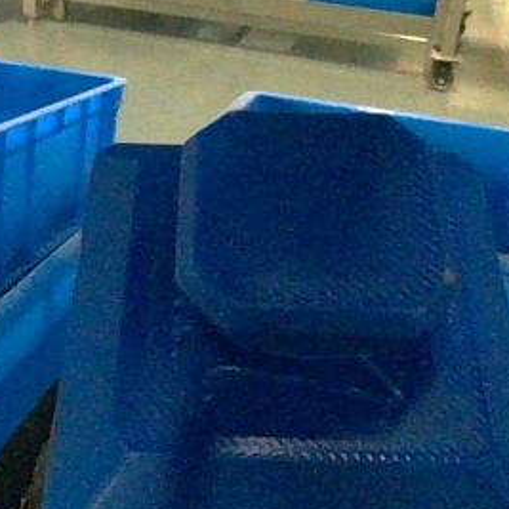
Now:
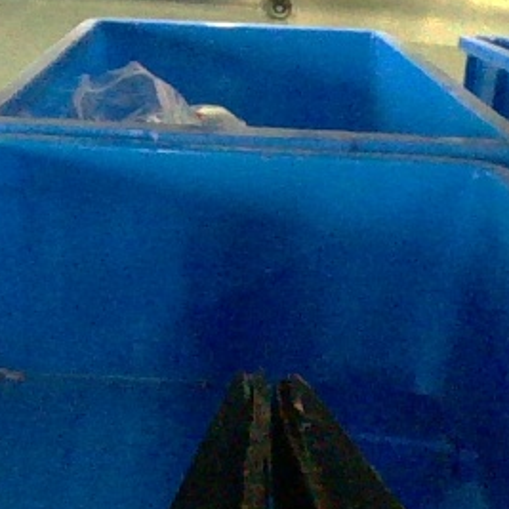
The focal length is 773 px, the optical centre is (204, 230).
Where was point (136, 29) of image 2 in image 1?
[291, 108]
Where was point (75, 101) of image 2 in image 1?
hidden
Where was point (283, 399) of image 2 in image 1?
on the gripper
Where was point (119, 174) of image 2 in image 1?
hidden
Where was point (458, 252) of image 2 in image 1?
out of view
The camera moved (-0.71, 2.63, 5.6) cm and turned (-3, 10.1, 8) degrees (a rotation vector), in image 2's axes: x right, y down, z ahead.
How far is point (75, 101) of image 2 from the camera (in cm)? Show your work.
Same point in image 1: hidden, so can't triangulate
Estimated depth ≈ 70.7 cm
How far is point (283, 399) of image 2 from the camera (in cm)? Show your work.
Same point in image 1: it moves with the camera, so can't triangulate
Estimated depth ≈ 9.4 cm
